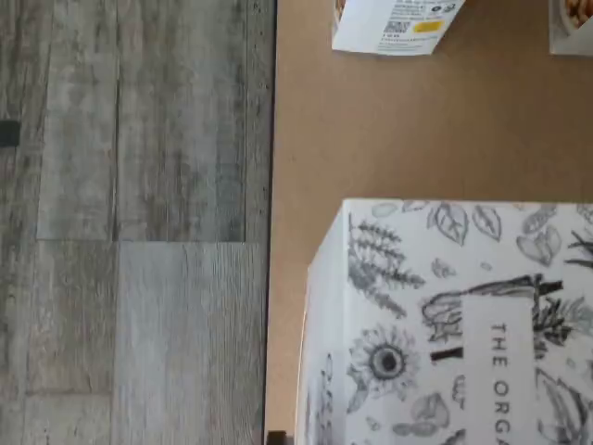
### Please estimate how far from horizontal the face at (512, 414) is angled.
6 degrees

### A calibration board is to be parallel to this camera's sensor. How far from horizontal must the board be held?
9 degrees

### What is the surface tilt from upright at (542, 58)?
90 degrees

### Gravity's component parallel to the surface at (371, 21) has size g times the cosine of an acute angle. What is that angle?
0 degrees

